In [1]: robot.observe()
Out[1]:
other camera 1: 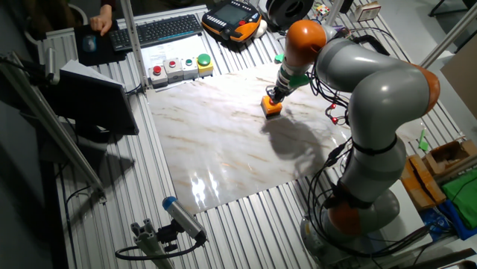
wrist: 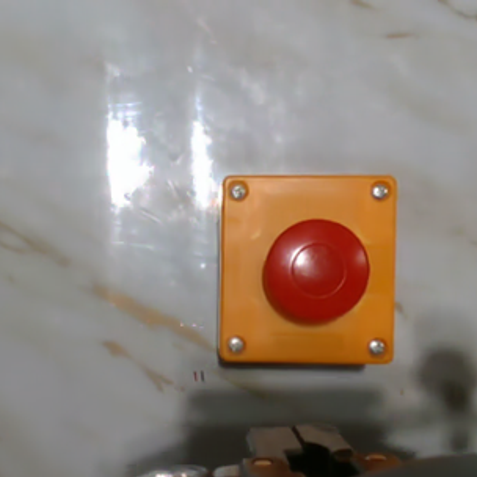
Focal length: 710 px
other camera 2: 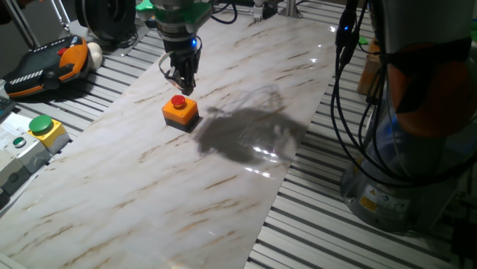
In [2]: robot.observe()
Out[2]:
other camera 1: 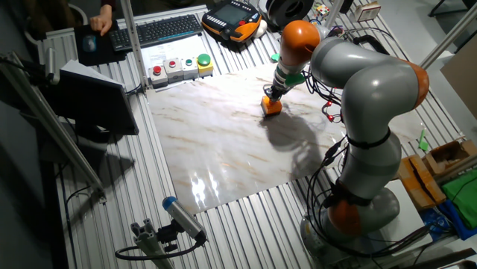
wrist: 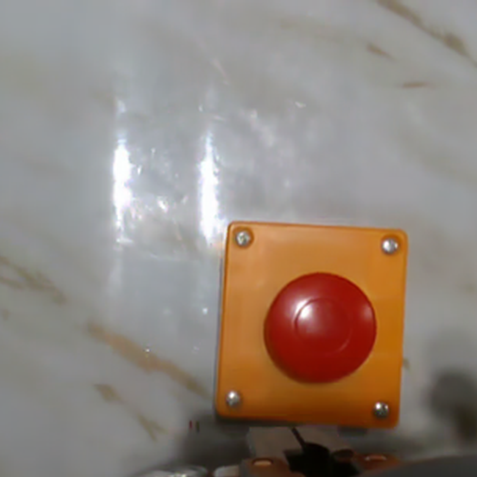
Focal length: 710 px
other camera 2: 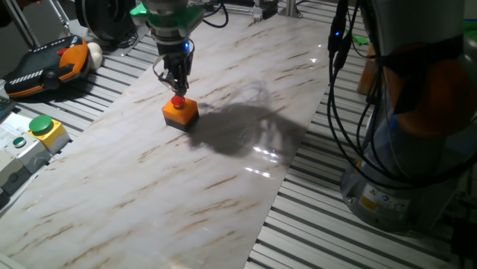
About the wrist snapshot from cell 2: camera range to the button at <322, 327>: 266 millimetres
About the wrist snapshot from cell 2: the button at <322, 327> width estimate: 41 millimetres
